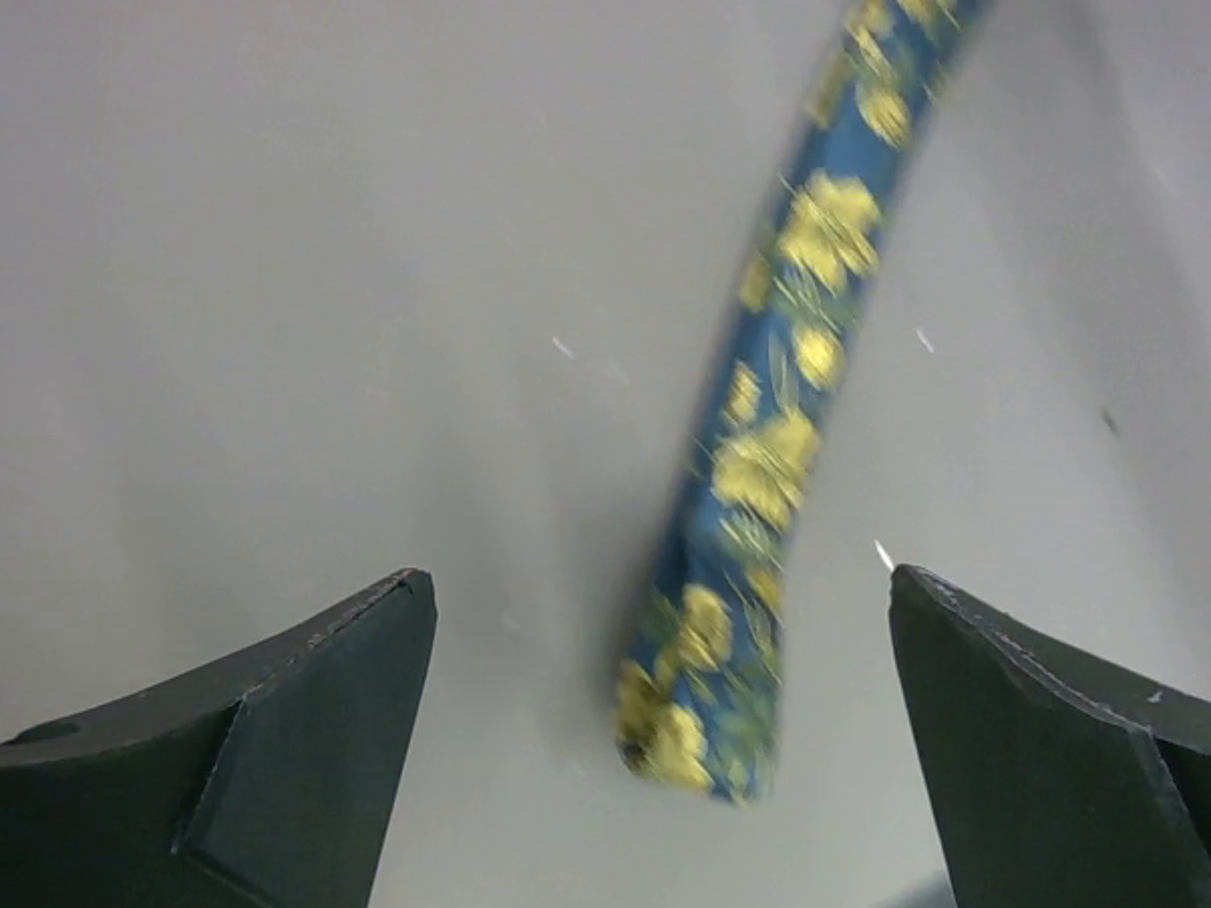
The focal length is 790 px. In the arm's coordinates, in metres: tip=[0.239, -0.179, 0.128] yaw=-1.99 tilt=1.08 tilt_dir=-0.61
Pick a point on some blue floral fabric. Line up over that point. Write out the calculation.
Blue floral fabric: at (699, 683)
Spot straight below the gripper: (547, 602)
Offset right in the picture ≈ 0.036 m
Offset up in the picture ≈ -0.024 m
Picture right, in the arm's axes = (cos(yaw), sin(yaw)) = (cos(-1.99), sin(-1.99)) = (-0.407, -0.913)
Picture up, in the arm's axes = (-sin(yaw), cos(yaw)) = (0.913, -0.407)
Move = offset right × picture right + offset up × picture up = 0.036 × (-0.407, -0.913) + (-0.024) × (0.913, -0.407) = (-0.037, -0.023) m
New position = tip + move = (0.239, -0.179) + (-0.037, -0.023) = (0.202, -0.202) m
Length of the move = √((-0.037)² + (-0.023)²) = 0.044 m
Lined up already (within 0.02 m)? 0.044 ≥ 0.02, so no
